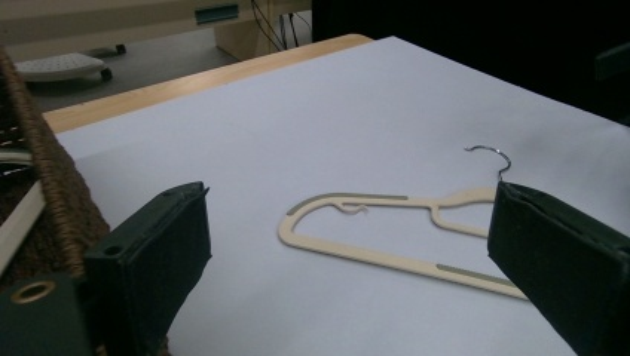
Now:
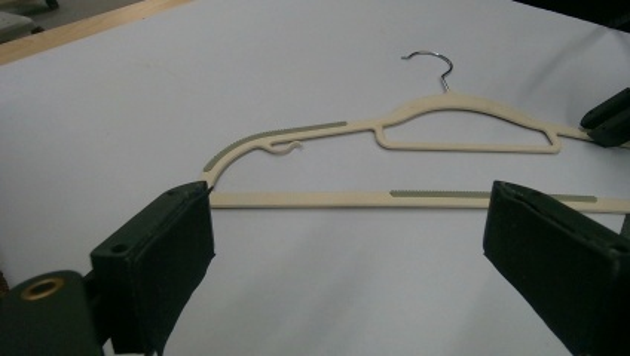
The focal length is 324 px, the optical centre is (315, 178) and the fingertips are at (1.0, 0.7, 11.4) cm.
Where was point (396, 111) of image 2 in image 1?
[452, 195]
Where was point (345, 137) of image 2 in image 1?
[405, 210]
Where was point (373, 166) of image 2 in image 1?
[426, 241]
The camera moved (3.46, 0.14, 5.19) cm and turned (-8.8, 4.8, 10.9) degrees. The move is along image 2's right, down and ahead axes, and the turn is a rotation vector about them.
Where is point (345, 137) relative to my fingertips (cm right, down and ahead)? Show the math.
Match in image 1: (405, 210)
Lens distortion: small
With the camera's turn undone = (405, 210) rotated by (8.8, -4.8, -10.9) degrees = (376, 146)
Disparity in x = 376 − 345 = 31 px
Pixels from centre = 376 − 315 = 61 px
Depth = (focal length × move right − pixels from centre × move ahead) ÷ disparity = (324 × 3.46 − 61 × 5.19) ÷ 31 = (1121.04 − 316.59) ÷ 31 = 804.45 ÷ 31 = 26.0 cm
Right of the camera = (x − centre x) × depth ÷ focal length = (345 − 315) × 26.0 ÷ 324 = 2.4 cm
Down from the camera = (y − centre y) × depth ÷ focal length = (137 − 178) × 26.0 ÷ 324 = -3.3 cm
From the fingertips = (right, down, depth) − fingertips = (2.4, -3.3, 26.0) − (1.0, 0.7, 11.4) = (1.4, -4.0, 14.6) cm
Between the fingers? no
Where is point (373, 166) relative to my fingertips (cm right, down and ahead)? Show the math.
Match in image 1: (426, 241)
Lens distortion: small
With the camera's turn undone = (426, 241) rotated by (8.8, -4.8, -10.9) degrees = (400, 171)
Disparity in x = 400 − 373 = 27 px
Pixels from centre = 400 − 315 = 85 px
Depth = (focal length × move right − pixels from centre × move ahead) ÷ disparity = (324 × 3.46 − 85 × 5.19) ÷ 27 = (1121.04 − 441.15) ÷ 27 = 679.89 ÷ 27 = 25.2 cm
Right of the camera = (x − centre x) × depth ÷ focal length = (373 − 315) × 25.2 ÷ 324 = 4.5 cm
Down from the camera = (y − centre y) × depth ÷ focal length = (166 − 178) × 25.2 ÷ 324 = -0.9 cm
From the fingertips = (right, down, depth) − fingertips = (4.5, -0.9, 25.2) − (1.0, 0.7, 11.4) = (3.5, -1.6, 13.8) cm
Between the fingers? no
